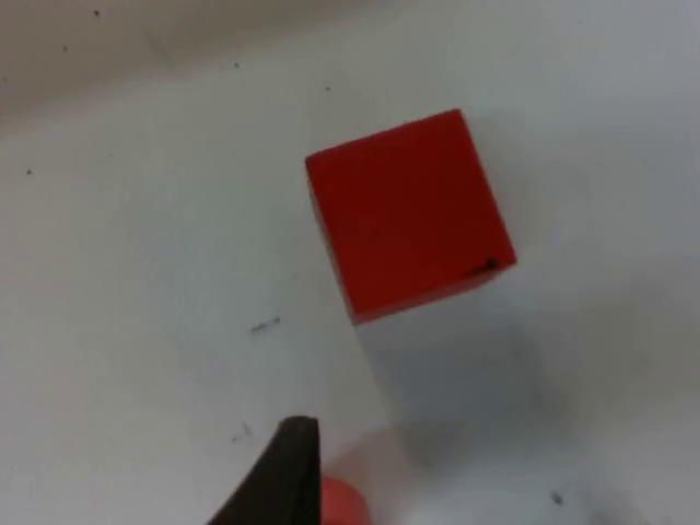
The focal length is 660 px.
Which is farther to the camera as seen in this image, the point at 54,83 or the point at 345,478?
the point at 54,83

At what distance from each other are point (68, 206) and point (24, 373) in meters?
0.060

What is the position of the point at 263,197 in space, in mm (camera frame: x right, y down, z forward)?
(-31, -30, 241)

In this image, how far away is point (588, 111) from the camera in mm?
250

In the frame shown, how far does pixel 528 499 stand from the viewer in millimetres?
226

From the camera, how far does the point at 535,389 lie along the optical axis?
23.2 centimetres

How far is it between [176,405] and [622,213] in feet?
0.566

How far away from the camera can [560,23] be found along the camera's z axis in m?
0.256

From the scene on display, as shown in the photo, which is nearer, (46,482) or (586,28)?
(46,482)

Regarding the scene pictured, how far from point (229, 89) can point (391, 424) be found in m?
0.135

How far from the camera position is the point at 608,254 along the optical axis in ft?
0.791

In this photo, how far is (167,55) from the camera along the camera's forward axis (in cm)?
24.9

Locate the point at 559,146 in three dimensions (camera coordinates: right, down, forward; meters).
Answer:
(0.078, -0.050, 0.248)

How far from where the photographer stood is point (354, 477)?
8.90 inches

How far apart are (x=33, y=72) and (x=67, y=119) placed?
2.2 centimetres

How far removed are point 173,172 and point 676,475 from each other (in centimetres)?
20.5

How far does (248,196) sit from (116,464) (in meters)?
0.102

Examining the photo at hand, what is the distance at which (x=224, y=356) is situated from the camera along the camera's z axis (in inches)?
9.12

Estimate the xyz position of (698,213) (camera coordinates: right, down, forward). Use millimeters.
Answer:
(127, -24, 244)

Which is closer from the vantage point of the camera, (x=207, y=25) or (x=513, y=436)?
(x=513, y=436)

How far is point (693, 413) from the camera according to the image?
232mm
